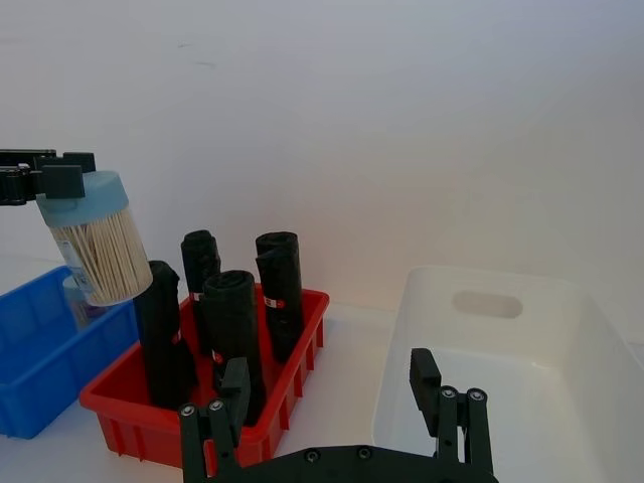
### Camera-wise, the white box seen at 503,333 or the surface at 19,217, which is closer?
The white box seen at 503,333

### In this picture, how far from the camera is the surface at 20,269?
Approximately 74.3 cm

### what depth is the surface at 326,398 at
Approximately 44.0 cm

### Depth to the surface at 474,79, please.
Approximately 45.9 cm

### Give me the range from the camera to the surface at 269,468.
Approximately 11.0 cm

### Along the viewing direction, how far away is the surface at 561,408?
Approximately 40.6 cm

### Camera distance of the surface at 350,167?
Approximately 54.1 cm

